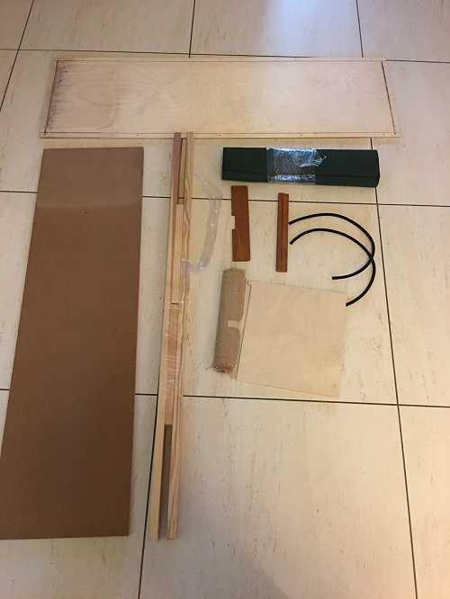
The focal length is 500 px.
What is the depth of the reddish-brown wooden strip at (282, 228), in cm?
145.3
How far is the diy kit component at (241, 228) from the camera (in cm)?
146.8
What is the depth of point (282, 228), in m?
1.45
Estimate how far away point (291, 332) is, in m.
1.32
